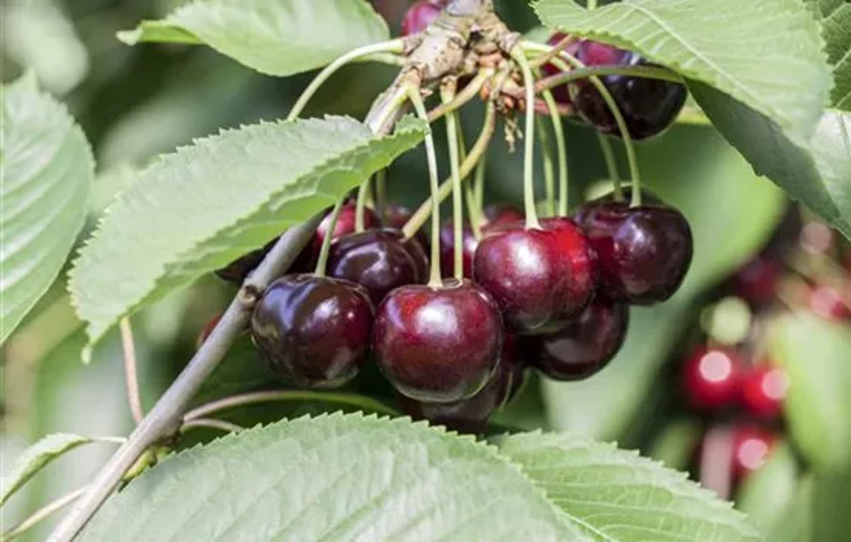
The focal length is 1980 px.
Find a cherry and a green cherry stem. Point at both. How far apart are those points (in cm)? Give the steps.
Cherry: pixel (438, 341), depth: about 37.3 cm
Green cherry stem: pixel (287, 398), depth: about 43.7 cm
Gap in the image plane: about 3.6 cm
Depth gap = 43.7 - 37.3 = 6.4 cm
Distance = sqrt(gap in the image plane^2 + depth gap^2) = sqrt(3.6^2 + 6.4^2) = 7.3 cm
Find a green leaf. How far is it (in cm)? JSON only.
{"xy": [222, 208], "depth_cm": 32.9}
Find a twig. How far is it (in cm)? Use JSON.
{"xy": [130, 370], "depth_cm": 43.6}
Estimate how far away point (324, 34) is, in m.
0.443
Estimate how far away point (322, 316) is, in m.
0.380
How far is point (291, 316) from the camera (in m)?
0.382
